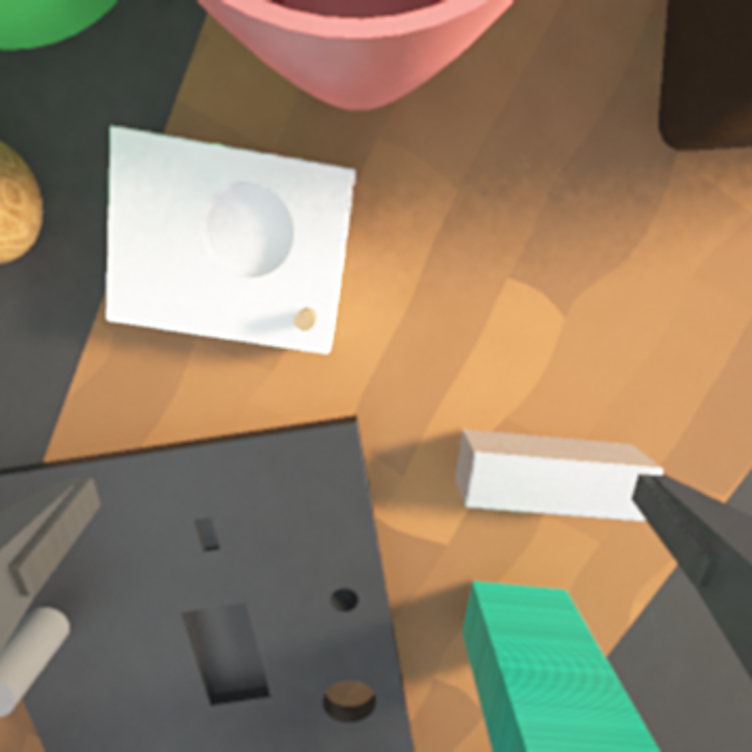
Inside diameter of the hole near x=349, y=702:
2.8 centimetres
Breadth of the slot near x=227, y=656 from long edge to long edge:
3.2 centimetres
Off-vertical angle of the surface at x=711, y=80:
0°
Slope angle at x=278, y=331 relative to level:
0°
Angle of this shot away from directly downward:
16°
